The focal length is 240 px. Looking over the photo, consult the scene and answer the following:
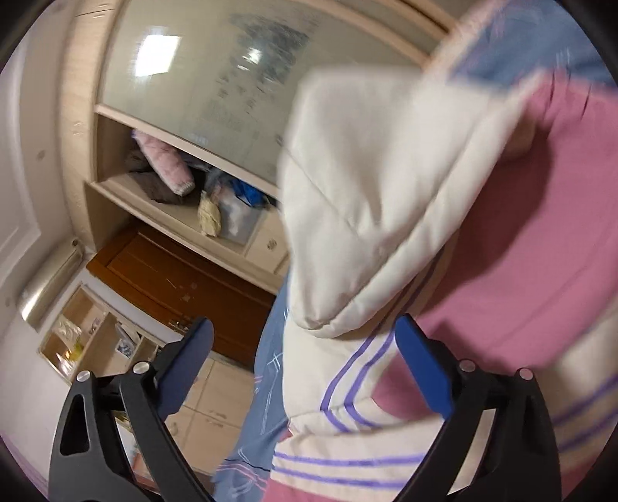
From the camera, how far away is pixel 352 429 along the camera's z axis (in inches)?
5.30

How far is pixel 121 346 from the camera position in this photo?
1.481 meters

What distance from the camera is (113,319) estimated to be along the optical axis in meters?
1.472

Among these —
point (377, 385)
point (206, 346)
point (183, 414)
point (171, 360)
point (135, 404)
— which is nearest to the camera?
point (135, 404)

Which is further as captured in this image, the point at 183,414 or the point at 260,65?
the point at 183,414

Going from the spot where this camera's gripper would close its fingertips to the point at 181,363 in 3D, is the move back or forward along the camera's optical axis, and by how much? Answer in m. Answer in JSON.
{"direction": "back", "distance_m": 0.054}

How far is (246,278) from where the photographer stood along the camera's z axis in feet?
4.509

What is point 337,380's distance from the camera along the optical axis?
0.160 m

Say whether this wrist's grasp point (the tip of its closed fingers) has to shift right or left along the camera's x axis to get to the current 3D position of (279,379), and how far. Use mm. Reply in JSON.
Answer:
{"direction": "left", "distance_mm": 53}

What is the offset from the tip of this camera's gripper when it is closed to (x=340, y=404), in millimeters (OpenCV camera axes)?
(24, 71, 13)

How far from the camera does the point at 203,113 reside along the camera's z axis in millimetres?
809

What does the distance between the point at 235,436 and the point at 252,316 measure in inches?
44.98

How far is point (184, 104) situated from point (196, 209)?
2.528 feet

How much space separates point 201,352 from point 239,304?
216.6 cm

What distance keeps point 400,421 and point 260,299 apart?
2.271 metres

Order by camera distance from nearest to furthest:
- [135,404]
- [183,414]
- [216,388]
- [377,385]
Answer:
1. [135,404]
2. [377,385]
3. [183,414]
4. [216,388]

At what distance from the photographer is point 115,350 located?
143.9 centimetres

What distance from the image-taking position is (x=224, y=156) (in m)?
0.933

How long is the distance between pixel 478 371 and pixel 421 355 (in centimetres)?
2.9

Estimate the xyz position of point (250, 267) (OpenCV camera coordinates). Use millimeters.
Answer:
(-331, 91, 1416)

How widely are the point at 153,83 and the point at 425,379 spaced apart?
50.29 inches

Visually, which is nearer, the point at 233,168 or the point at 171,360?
the point at 171,360

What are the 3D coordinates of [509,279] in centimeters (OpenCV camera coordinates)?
(9.5, 1.3, 8.1)

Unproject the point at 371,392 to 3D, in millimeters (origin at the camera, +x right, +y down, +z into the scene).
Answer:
(42, 90, 129)

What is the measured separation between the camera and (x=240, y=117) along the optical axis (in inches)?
31.88

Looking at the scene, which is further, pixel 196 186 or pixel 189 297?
pixel 189 297

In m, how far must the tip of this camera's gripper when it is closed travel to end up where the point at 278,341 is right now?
0.470
